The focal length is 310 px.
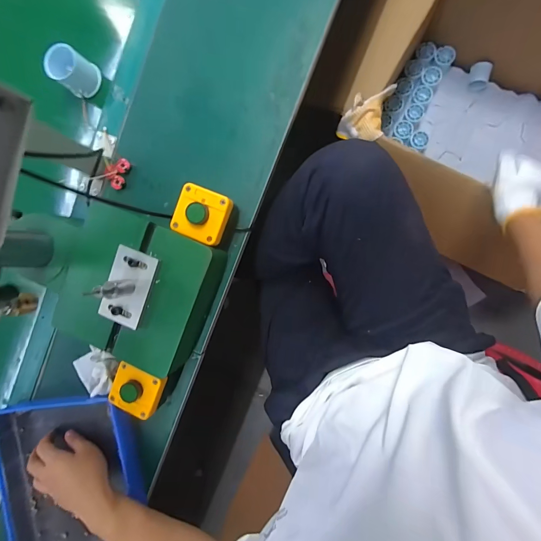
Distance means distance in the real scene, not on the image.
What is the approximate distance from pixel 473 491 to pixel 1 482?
2.288 feet

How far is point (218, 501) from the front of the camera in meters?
1.273

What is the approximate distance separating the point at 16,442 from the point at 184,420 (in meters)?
0.865

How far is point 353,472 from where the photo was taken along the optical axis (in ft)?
1.012

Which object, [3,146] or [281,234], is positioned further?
[281,234]

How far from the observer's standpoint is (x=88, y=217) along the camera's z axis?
0.445 metres

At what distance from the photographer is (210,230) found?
0.411 m

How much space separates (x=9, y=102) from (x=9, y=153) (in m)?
0.025

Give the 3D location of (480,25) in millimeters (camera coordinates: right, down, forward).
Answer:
(551, -645, 816)

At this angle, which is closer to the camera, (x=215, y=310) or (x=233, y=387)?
(x=215, y=310)

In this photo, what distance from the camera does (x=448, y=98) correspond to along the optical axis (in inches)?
38.40

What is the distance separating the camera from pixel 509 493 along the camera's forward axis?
0.190 meters

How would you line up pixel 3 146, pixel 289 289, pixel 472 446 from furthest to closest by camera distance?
1. pixel 289 289
2. pixel 472 446
3. pixel 3 146

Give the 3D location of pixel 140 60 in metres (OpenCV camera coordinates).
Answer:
(-0.199, -0.322, 0.476)

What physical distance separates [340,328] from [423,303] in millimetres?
157

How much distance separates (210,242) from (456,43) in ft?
3.324

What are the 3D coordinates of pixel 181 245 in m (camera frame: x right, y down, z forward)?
(-0.115, -0.033, 0.404)

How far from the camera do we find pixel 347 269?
455mm

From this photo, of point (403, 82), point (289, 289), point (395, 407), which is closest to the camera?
point (395, 407)

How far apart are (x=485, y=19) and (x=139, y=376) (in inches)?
45.07

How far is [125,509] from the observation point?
1.430 ft

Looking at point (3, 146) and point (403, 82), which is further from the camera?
point (403, 82)

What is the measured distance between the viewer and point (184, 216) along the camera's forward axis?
1.347 ft
